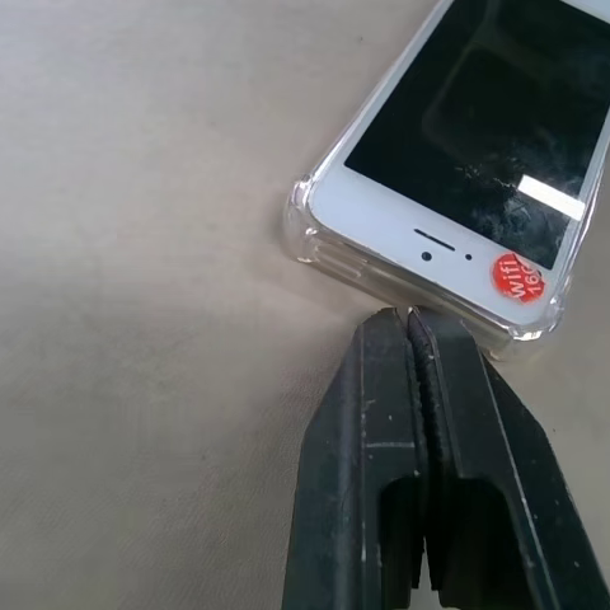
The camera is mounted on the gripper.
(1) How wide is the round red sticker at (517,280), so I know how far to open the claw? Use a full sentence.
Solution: The real-world width of the round red sticker at (517,280) is close to 12 millimetres.
